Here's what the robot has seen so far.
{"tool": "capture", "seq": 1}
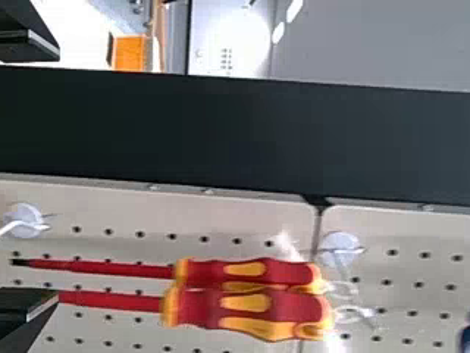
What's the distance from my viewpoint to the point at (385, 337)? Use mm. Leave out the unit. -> 313
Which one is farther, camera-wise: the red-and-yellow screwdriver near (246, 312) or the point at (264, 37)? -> point at (264, 37)
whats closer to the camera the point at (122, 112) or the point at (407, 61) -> point at (122, 112)
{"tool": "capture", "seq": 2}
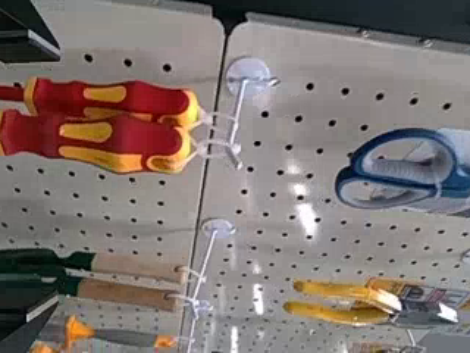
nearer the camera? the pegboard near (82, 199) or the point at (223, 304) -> pegboard near (82, 199)
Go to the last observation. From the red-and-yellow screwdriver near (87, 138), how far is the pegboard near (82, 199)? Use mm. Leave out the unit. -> 190
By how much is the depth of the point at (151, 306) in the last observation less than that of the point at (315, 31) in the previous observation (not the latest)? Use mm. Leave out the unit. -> 1650
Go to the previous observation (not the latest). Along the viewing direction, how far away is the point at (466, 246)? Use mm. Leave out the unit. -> 300
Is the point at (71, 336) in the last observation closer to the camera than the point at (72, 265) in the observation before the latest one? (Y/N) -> N
